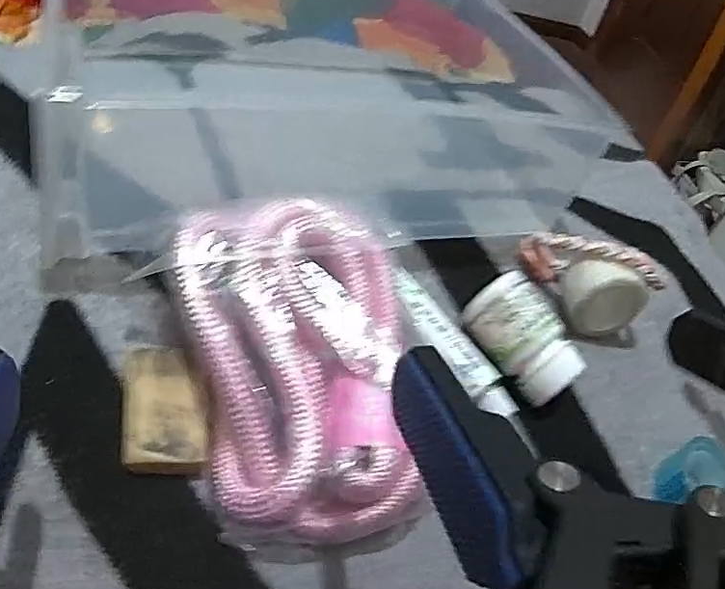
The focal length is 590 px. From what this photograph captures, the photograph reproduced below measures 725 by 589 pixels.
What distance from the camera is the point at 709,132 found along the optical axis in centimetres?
145.8

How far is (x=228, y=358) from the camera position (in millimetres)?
166

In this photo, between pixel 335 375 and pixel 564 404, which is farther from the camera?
pixel 564 404

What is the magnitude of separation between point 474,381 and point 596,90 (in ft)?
7.615

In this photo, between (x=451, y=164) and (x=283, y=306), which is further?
(x=451, y=164)

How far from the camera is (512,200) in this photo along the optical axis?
27.1 cm

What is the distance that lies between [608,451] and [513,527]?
177 mm

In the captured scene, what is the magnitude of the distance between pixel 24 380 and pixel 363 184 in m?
0.140

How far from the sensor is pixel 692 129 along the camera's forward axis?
140.5 cm

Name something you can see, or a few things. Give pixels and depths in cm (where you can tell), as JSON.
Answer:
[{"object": "small brown card", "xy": [164, 421], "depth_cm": 16.3}, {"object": "bagged pink rope", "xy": [297, 368]}]

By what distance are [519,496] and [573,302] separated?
189 millimetres

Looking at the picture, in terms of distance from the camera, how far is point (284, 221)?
0.634ft

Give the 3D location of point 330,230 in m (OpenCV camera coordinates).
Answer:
(-0.011, -0.022, 0.202)

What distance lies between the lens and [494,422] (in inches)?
3.72

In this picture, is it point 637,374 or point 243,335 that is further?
point 637,374

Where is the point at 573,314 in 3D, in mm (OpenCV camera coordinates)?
(95, 11, 254)

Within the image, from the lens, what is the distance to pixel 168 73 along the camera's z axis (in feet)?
0.944

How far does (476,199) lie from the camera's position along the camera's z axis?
0.848 ft
